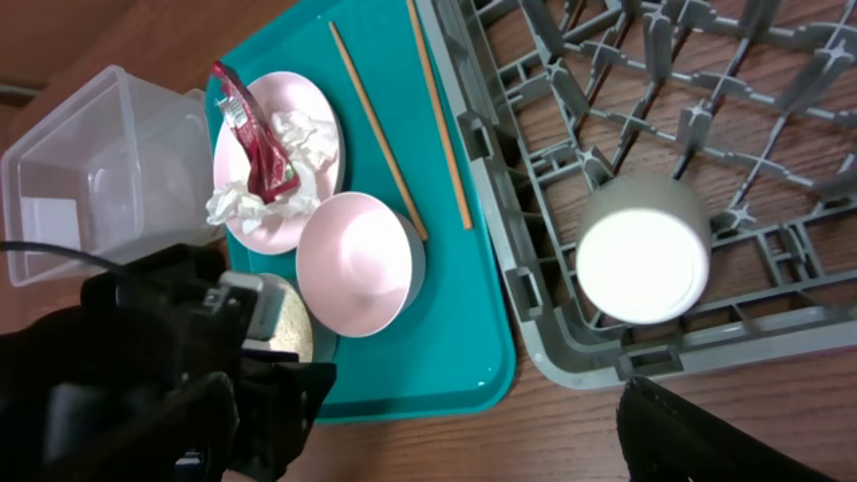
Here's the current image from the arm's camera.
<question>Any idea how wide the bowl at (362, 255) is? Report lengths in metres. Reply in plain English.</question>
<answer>The estimated width of the bowl at (362, 255) is 0.117m.</answer>
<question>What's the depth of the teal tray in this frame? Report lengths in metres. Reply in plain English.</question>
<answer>Relative to the camera, the teal tray sits at a depth of 0.383m.</answer>
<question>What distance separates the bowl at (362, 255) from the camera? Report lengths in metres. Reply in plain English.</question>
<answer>Measured from the camera, the bowl at (362, 255) is 0.405m away.</answer>
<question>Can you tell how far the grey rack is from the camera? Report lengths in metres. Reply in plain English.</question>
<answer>As far as I can tell, the grey rack is 0.256m from the camera.</answer>
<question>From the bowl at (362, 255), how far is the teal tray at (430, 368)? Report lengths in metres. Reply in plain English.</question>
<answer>From the bowl at (362, 255) to the teal tray at (430, 368) it is 0.120m.</answer>
